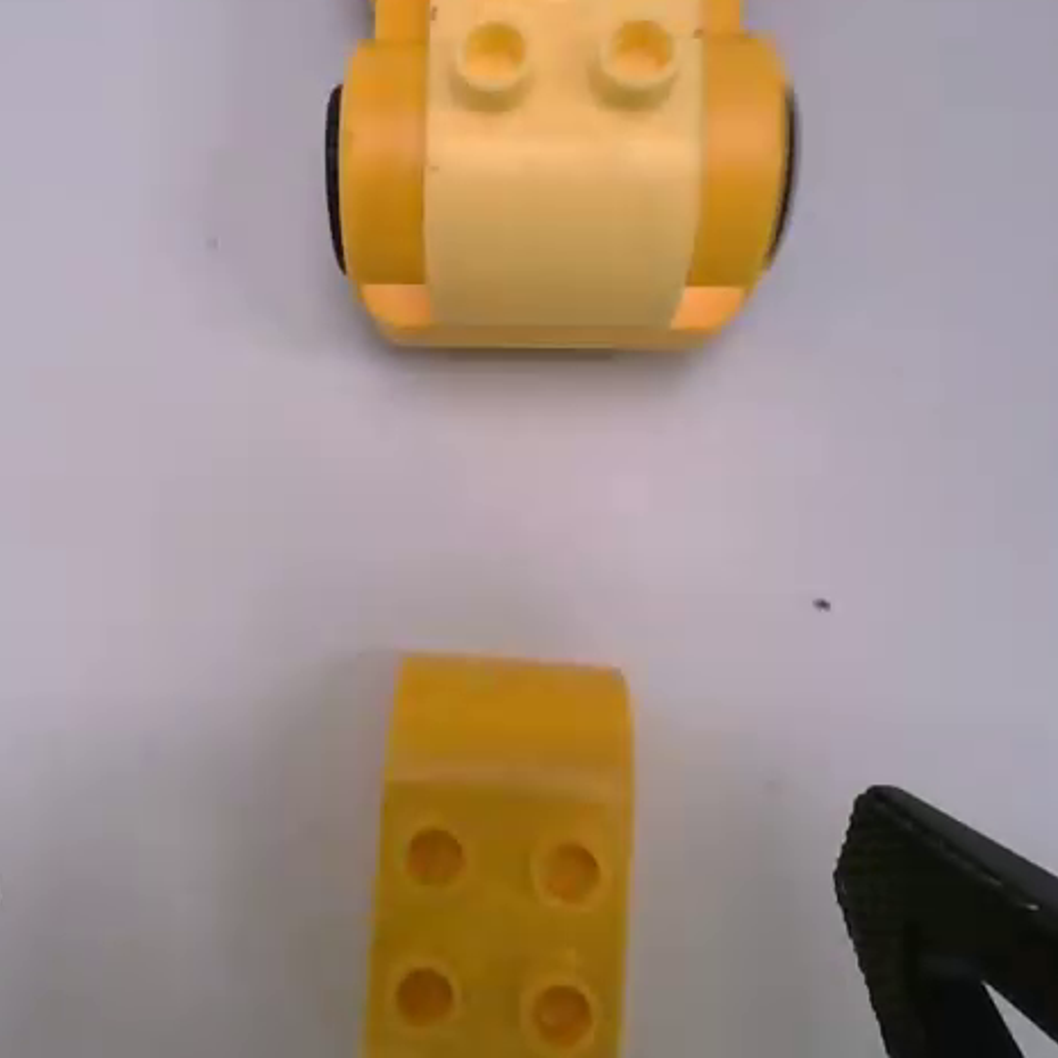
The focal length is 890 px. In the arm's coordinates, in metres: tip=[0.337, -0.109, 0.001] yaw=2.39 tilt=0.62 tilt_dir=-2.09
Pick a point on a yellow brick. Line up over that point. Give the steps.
Yellow brick: pixel (506, 865)
Spot straight below the gripper: (433, 822)
Gap right in the image ≈ 0.009 m
Gap up in the image ≈ -0.005 m
Image right, in the arm's axes = (cos(yaw), sin(yaw)) = (cos(2.39), sin(2.39)) = (-0.731, 0.683)
Image up, in the arm's axes = (-sin(yaw), cos(yaw)) = (-0.683, -0.731)
Move = gap right * image right + gap up * image up = 0.009 * (-0.731, 0.683) + (-0.005) * (-0.683, -0.731) = (-0.003, 0.010) m
Goal = tip + move = (0.337, -0.109) + (-0.003, 0.010) = (0.334, -0.099) m
Length of the move = sqrt((-0.003)^2 + 0.010^2) = 0.010 m
Lined up already (within 0.02 m)? 0.010 < 0.02, so yes
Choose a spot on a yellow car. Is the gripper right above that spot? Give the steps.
Yellow car: pixel (558, 205)
Spot straight below the gripper: (433, 822)
Gap right in the image ≈ 0.017 m
Gap up in the image ≈ 0.072 m
Image right, in the arm's axes = (cos(yaw), sin(yaw)) = (cos(2.39), sin(2.39)) = (-0.731, 0.683)
Image up, in the arm's axes = (-sin(yaw), cos(yaw)) = (-0.683, -0.731)
Move = gap right * image right + gap up * image up = 0.017 * (-0.731, 0.683) + 0.072 * (-0.683, -0.731) = (-0.062, -0.041) m
Goal = tip + move = (0.337, -0.109) + (-0.062, -0.041) = (0.275, -0.150) m
Length of the move = sqrt((-0.062)^2 + (-0.041)^2) = 0.074 m
Lined up (within 0.02 m)? 0.074 >= 0.02, so no
